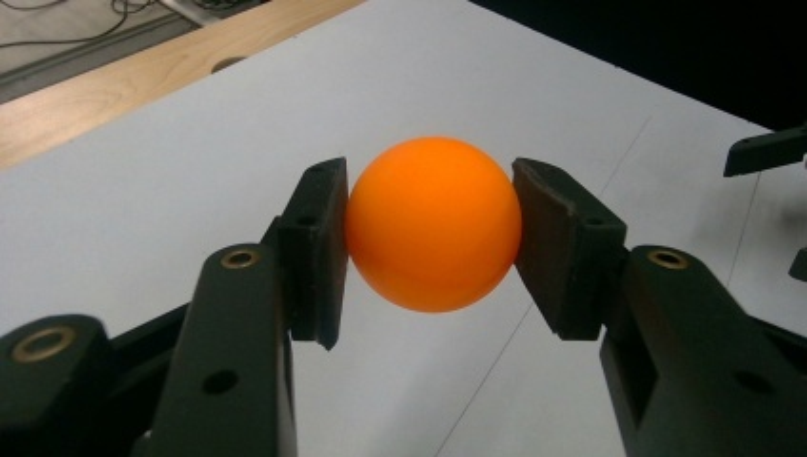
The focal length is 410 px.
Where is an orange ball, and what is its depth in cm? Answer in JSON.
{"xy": [433, 218], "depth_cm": 9.6}
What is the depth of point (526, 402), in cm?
19.9
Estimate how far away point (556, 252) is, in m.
0.090
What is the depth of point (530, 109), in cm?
35.2
